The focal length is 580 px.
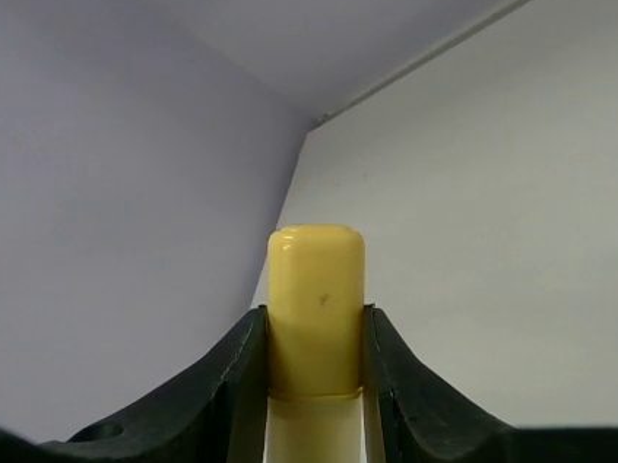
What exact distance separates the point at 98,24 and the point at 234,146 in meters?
0.223

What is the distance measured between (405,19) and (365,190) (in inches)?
8.33

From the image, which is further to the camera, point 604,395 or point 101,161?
point 101,161

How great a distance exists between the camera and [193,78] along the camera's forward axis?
78.9 centimetres

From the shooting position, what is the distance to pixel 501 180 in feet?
1.519

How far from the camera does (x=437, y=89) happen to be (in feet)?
2.009

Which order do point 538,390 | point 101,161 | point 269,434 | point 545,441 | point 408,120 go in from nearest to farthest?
point 545,441
point 269,434
point 538,390
point 408,120
point 101,161

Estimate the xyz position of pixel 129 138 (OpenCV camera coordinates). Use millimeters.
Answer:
(-220, -114, 723)

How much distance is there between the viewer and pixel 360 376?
0.139 metres

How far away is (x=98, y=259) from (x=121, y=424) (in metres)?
0.630

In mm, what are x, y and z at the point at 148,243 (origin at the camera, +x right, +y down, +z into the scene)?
(-194, 15, 709)

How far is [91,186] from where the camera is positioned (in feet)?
2.247

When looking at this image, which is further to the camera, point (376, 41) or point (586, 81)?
point (376, 41)

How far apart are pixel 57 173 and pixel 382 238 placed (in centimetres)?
37.7

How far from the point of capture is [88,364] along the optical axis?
2.112 ft

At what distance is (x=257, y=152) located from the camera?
822mm

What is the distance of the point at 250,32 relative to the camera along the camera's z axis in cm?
76.6

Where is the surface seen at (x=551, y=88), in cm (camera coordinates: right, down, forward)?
(19.8, -11.7, 46.5)

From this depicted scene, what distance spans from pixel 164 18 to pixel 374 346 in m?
0.760

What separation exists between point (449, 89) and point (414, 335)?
10.75 inches

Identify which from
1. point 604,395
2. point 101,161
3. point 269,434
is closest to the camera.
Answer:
point 269,434

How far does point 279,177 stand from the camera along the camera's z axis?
2.740 feet

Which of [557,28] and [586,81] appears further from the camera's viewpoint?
[557,28]
